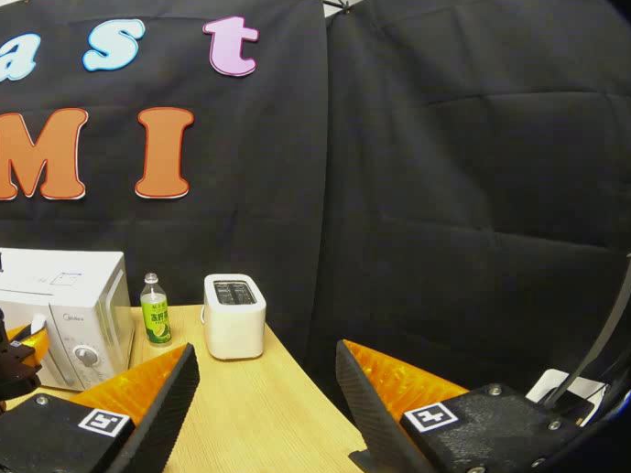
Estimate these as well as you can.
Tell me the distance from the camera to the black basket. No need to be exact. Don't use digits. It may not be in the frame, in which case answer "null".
null
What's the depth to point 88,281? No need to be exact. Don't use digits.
Sixteen inches.
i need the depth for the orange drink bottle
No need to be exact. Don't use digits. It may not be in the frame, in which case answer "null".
null
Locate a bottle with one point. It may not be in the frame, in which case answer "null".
155,311
